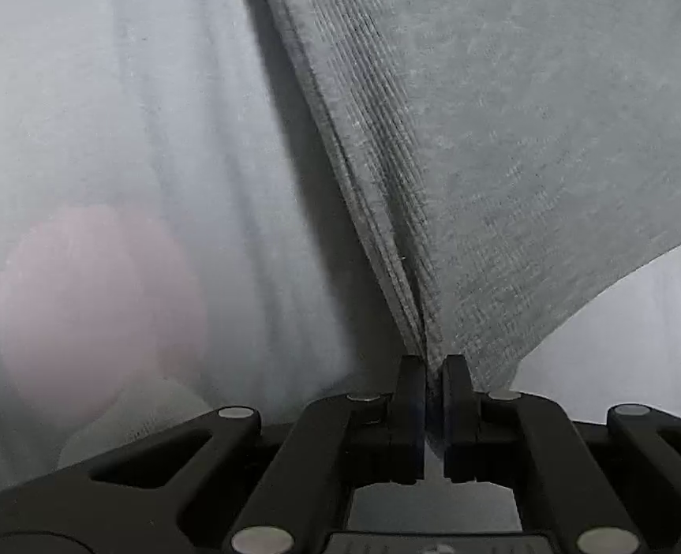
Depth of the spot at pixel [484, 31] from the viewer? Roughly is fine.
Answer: About 17 centimetres
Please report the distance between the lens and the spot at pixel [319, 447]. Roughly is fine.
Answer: About 9 centimetres
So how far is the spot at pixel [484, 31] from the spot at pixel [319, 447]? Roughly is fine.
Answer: About 14 centimetres
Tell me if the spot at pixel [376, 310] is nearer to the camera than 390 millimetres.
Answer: Yes
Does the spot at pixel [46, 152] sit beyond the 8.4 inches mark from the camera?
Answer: No
